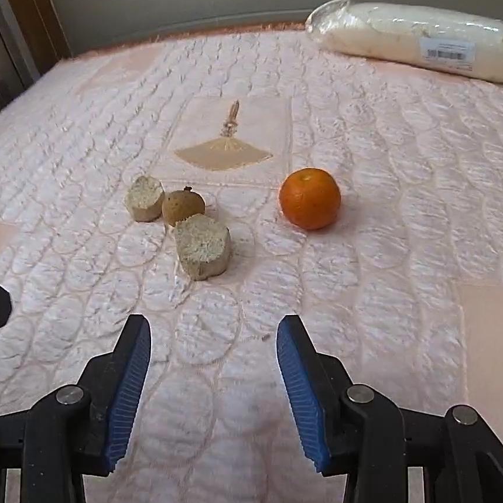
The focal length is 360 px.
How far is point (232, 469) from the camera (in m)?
0.120
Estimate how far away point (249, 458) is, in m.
0.121
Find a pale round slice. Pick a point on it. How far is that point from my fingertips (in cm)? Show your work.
Where the fingertips would meet: pixel (209, 332), depth ~ 12.9 cm
Pale round slice: pixel (203, 239), depth ~ 18.9 cm
Ahead = object depth - fingertip depth = 18.9 - 12.9 = 6.0 cm
Right of the fingertips ~ -0.3 cm
Down from the fingertips ~ -3.3 cm
Total distance = sqrt(ahead**2 + right**2 + down**2) = sqrt(6.0**2 + (-0.3)**2 + (-3.3)**2) = 6.9 cm
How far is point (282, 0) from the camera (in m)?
0.565
